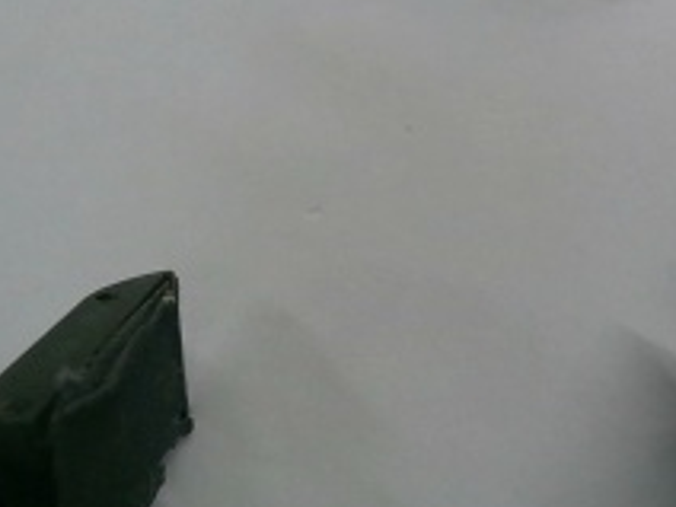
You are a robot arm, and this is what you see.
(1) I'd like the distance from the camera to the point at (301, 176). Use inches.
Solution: 5.1 inches
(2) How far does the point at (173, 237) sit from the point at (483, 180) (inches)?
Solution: 2.2 inches
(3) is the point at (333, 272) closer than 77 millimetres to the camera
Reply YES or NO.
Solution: NO
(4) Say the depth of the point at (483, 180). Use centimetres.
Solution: 12.8 centimetres
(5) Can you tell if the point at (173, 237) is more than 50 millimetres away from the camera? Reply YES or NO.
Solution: YES
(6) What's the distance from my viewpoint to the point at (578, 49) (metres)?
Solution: 0.144 metres
